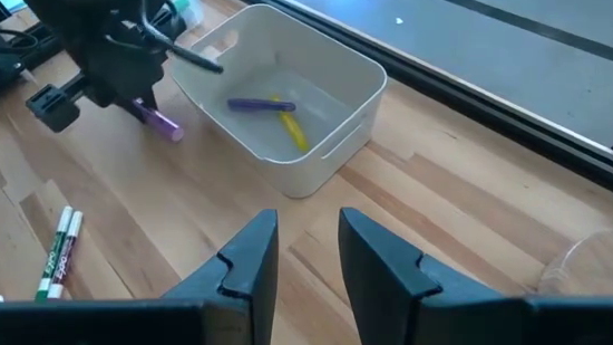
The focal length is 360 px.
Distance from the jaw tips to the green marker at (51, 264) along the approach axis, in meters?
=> 0.201 meters
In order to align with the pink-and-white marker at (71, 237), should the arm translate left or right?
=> left
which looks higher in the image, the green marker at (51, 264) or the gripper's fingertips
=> the gripper's fingertips
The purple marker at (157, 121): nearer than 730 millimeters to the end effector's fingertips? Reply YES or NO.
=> YES
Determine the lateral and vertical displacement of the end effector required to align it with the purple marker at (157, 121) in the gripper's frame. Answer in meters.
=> left by 0.154 meters; down by 0.052 meters
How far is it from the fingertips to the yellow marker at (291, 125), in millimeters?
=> 295 millimeters
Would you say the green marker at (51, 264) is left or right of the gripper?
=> left
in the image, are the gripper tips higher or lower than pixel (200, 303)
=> higher
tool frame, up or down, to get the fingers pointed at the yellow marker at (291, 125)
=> down
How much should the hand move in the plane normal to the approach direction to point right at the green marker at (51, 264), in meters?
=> left by 0.235 meters; down by 0.166 meters
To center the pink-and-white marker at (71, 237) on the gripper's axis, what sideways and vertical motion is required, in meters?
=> left by 0.224 meters; down by 0.150 meters
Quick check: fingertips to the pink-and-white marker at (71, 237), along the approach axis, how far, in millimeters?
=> 224 millimeters
